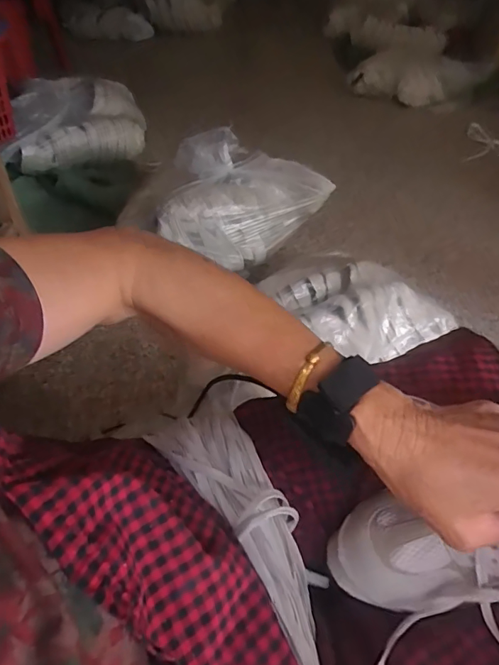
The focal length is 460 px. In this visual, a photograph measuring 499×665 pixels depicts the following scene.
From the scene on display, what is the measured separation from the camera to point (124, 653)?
0.745 feet

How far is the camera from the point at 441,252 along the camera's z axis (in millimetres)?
1234

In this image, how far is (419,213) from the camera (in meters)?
1.33

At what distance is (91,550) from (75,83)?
138.9 centimetres

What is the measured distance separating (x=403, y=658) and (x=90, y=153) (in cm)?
129.7

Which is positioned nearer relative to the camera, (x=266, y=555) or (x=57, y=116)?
(x=266, y=555)

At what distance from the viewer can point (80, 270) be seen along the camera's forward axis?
296mm

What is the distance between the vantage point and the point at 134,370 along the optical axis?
0.92 meters

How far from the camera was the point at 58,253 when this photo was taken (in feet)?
0.94

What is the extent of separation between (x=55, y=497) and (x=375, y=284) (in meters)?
0.73

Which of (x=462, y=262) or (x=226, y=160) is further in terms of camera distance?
(x=462, y=262)

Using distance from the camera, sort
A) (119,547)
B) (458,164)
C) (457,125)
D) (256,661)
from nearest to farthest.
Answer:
(119,547) → (256,661) → (458,164) → (457,125)

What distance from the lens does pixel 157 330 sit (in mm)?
962

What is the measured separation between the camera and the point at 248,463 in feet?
1.35

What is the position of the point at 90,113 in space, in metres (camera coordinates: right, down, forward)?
(-0.456, -0.628, 1.249)

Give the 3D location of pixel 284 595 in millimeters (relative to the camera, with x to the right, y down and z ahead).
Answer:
(25, 185, 345)

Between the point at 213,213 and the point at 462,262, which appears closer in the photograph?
the point at 213,213

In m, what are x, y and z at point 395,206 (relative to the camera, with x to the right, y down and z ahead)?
(0.427, -0.373, 1.347)

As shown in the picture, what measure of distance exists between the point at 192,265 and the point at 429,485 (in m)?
0.20

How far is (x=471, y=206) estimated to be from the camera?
4.472 feet

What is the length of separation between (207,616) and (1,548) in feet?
0.44

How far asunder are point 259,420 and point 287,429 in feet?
0.09

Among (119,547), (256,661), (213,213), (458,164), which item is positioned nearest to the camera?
(119,547)
